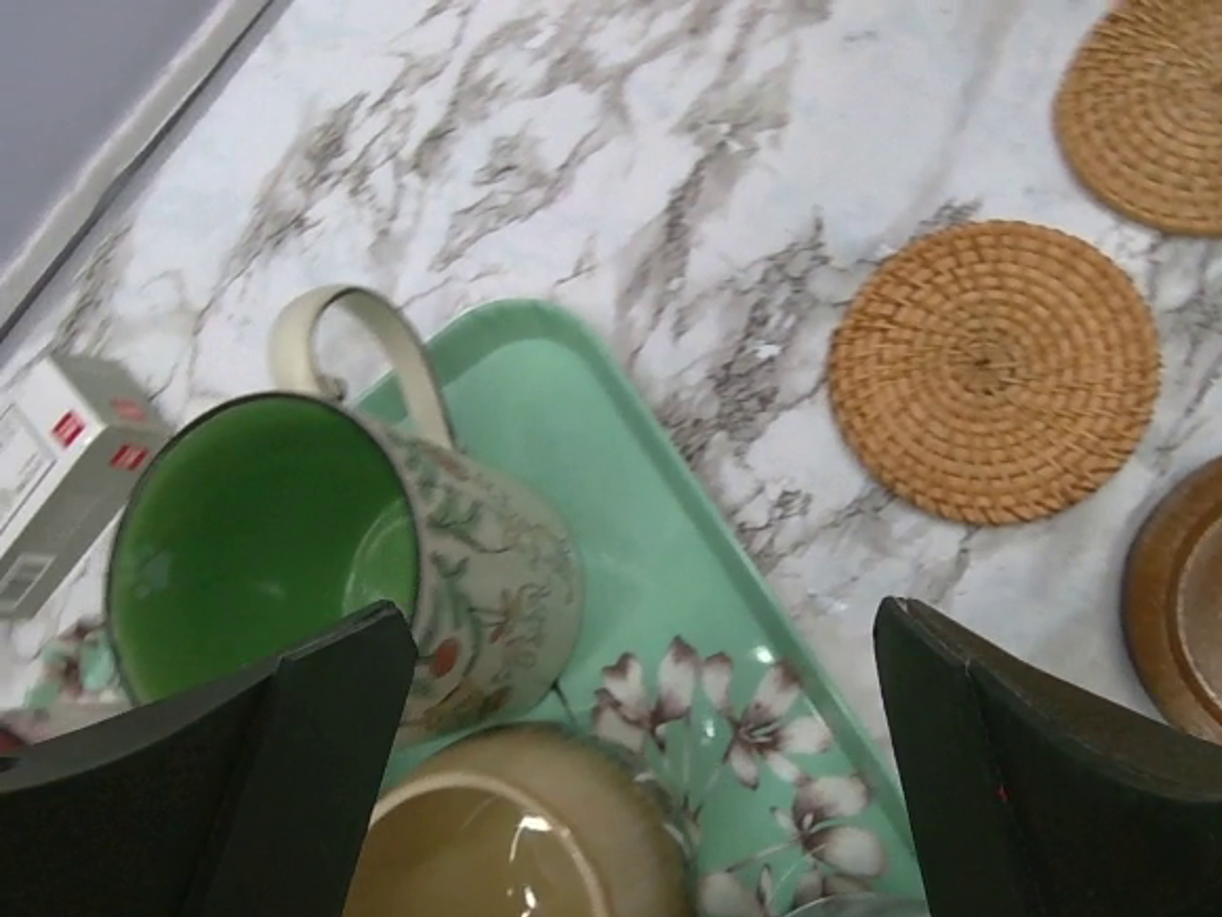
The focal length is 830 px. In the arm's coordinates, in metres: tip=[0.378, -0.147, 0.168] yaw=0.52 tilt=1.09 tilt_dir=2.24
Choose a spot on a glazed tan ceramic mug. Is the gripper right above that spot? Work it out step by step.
Glazed tan ceramic mug: at (520, 882)
Going straight down, the gripper lands at: (771, 648)
Error right in the image ≈ -0.087 m
Error up in the image ≈ -0.079 m
Image right, in the arm's axes = (cos(yaw), sin(yaw)) = (cos(0.52), sin(0.52)) = (0.868, 0.497)
Image up, in the arm's axes = (-sin(yaw), cos(yaw)) = (-0.497, 0.868)
Move = error right × image right + error up × image up = -0.087 × (0.868, 0.497) + (-0.079) × (-0.497, 0.868) = (-0.036, -0.112) m
Target = tip + move = (0.378, -0.147) + (-0.036, -0.112) = (0.342, -0.259) m
Length of the move = √((-0.036)² + (-0.112)²) = 0.118 m
Lined up (within 0.02 m)? 0.118 ≥ 0.02, so no
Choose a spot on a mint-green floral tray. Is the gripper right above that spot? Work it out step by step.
Mint-green floral tray: at (695, 674)
Going straight down, the gripper lands at: (771, 648)
Error right in the image ≈ -0.027 m
Error up in the image ≈ -0.009 m
Image right, in the arm's axes = (cos(yaw), sin(yaw)) = (cos(0.52), sin(0.52)) = (0.868, 0.497)
Image up, in the arm's axes = (-sin(yaw), cos(yaw)) = (-0.497, 0.868)
Move = error right × image right + error up × image up = -0.027 × (0.868, 0.497) + (-0.009) × (-0.497, 0.868) = (-0.019, -0.021) m
Target = tip + move = (0.378, -0.147) + (-0.019, -0.021) = (0.359, -0.168) m
Length of the move = √((-0.019)² + (-0.021)²) = 0.028 m
Lined up (within 0.02 m)? 0.028 ≥ 0.02, so no
